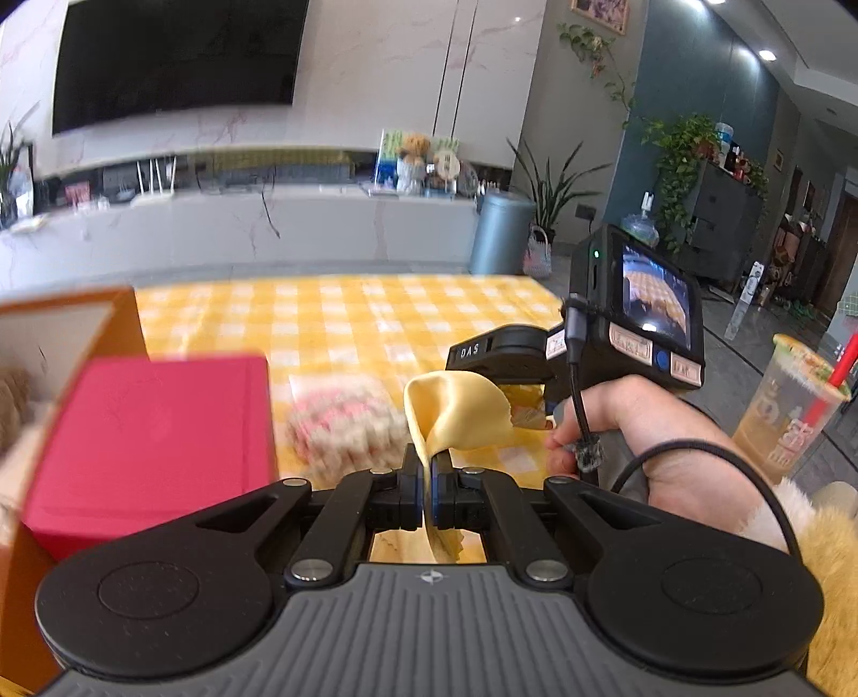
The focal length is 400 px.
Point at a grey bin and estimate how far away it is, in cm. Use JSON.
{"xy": [508, 214], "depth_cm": 153.6}
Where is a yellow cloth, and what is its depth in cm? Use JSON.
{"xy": [389, 327], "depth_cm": 45.9}
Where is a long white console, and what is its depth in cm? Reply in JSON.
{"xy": [338, 228], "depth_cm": 153.3}
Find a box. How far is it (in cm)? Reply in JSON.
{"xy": [150, 444], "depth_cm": 13.4}
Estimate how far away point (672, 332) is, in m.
0.18
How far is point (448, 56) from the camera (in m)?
1.43
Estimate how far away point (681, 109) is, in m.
1.86
